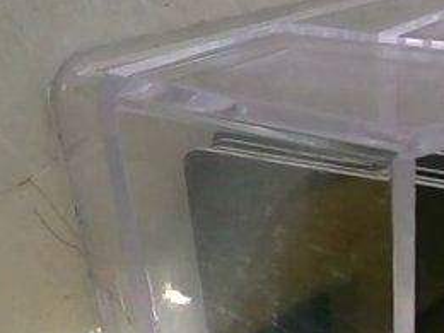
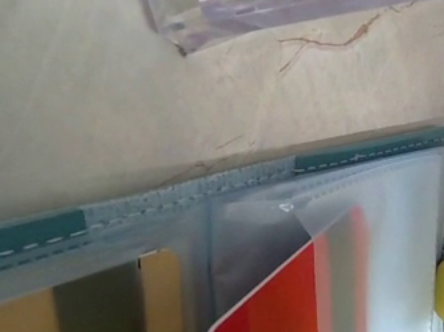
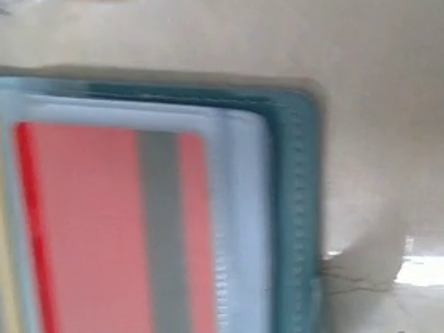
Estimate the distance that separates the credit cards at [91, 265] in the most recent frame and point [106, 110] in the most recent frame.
about 1.7 inches
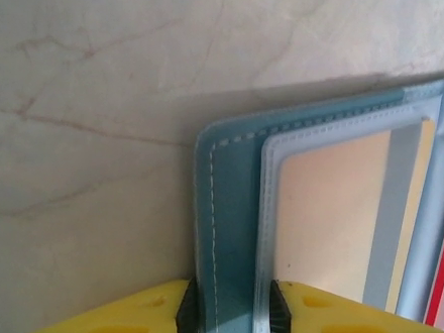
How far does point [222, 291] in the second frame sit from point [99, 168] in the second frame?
about 1.2 inches
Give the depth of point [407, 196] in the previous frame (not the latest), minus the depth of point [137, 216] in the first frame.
1.1 inches
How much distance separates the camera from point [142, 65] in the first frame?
about 3.6 inches
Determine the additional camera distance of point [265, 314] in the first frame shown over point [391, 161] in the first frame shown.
about 0.8 inches
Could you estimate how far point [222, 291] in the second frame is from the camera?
about 3.6 inches
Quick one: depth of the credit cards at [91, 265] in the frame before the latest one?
about 6.6 inches
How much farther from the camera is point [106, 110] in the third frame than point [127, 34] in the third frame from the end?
2.8 inches
